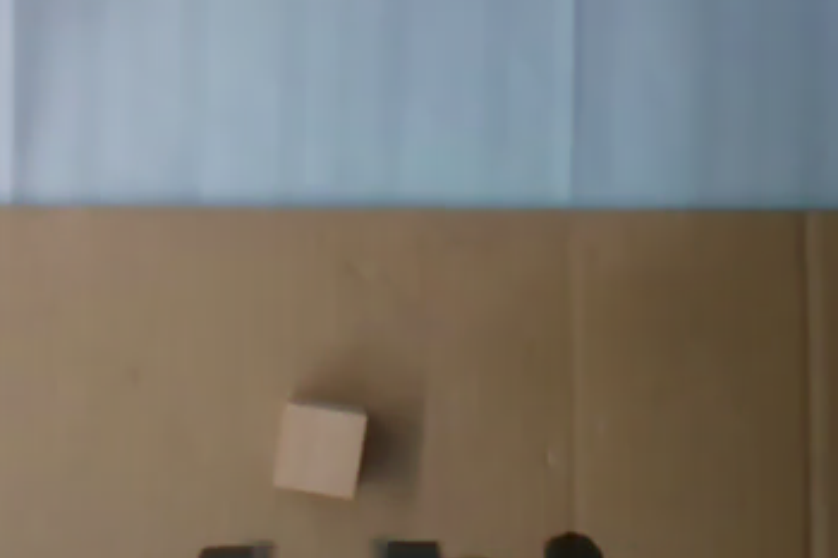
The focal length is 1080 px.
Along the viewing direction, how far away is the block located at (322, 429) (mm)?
379 millimeters
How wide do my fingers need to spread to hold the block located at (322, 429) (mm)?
29 millimeters
